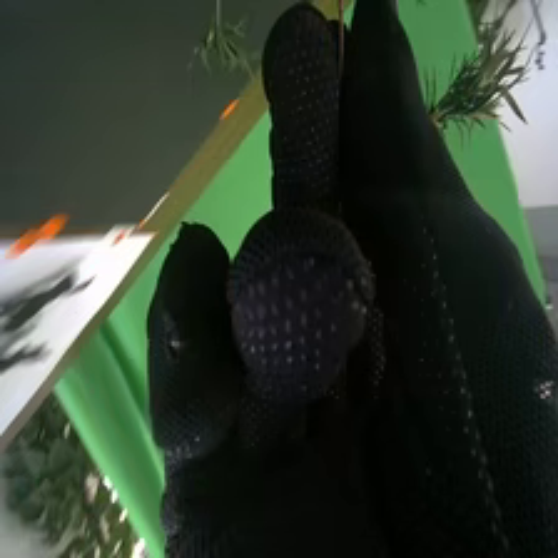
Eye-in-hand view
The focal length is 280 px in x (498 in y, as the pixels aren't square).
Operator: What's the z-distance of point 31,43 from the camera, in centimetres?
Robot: 10.2 centimetres
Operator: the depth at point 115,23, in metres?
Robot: 0.126 metres
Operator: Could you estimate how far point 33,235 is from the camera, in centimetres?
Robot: 17.0 centimetres
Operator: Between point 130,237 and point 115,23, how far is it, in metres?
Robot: 0.201 metres
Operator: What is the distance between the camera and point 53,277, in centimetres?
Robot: 22.0 centimetres
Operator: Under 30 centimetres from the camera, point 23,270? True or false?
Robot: True
